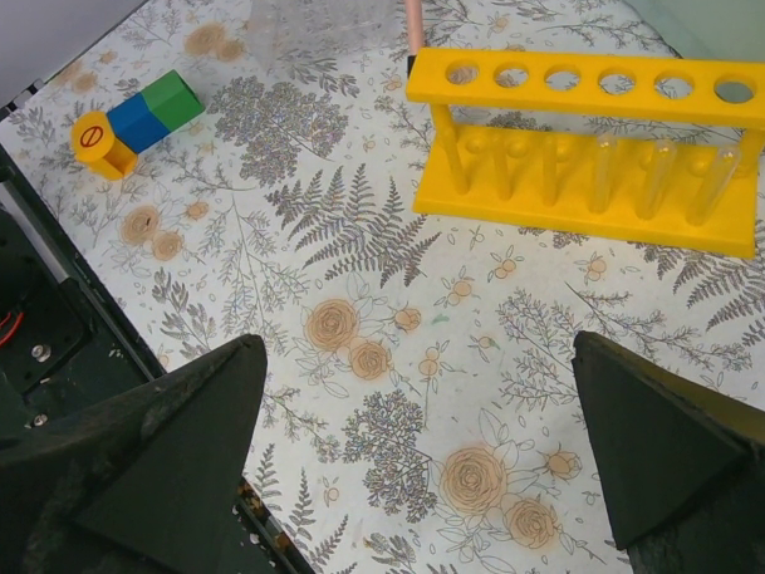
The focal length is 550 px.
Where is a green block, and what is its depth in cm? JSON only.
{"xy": [170, 97], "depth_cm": 49.0}
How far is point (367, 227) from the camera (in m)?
0.42
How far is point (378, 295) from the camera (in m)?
0.40
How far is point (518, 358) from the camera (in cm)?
35.7
